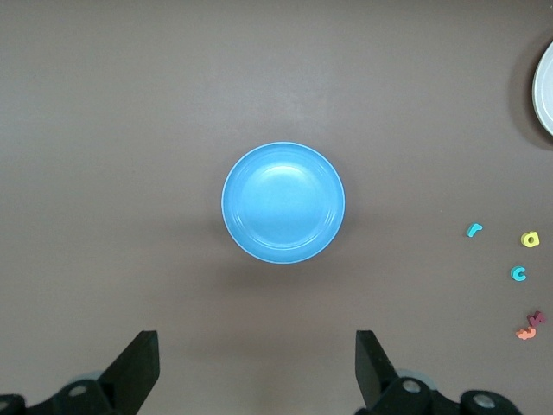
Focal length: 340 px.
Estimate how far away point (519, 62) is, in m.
0.525
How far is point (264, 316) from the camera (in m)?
0.595
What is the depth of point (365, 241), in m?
0.574
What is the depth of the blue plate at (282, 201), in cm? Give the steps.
Physical size: about 19.7 cm
Edge pixels: (221, 202), (344, 202)
Apparent size = 344 - 221 = 123 px
Depth = focal length * physical size / apparent size = 340 * 19.7 / 123 = 54.5 cm
